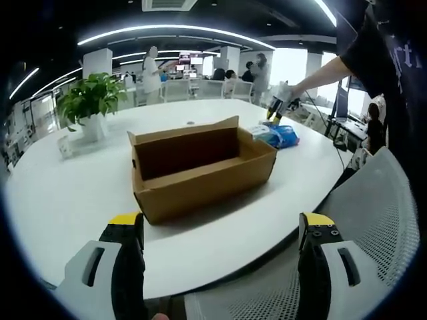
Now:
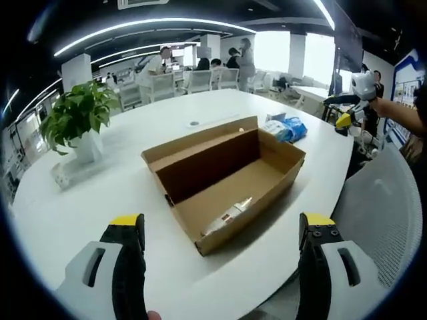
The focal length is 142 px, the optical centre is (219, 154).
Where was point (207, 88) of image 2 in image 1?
[218, 97]
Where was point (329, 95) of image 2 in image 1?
[333, 111]
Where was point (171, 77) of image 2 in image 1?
[186, 83]
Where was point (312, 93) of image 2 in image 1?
[322, 112]
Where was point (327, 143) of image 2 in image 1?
[319, 154]
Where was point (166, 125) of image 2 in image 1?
[166, 121]
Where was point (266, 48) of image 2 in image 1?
[283, 64]
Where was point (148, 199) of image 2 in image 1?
[129, 173]
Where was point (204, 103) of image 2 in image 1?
[207, 108]
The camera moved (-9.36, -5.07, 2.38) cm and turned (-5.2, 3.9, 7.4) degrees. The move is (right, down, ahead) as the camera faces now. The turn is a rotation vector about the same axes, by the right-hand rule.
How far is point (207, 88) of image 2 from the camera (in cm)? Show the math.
Same point in image 1: (218, 97)
Lens distortion: too large to triangulate
Estimated depth ≈ 251.7 cm
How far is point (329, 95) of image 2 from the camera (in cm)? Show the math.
Same point in image 1: (333, 111)
Lens distortion: too large to triangulate
Estimated depth ≈ 77.7 cm
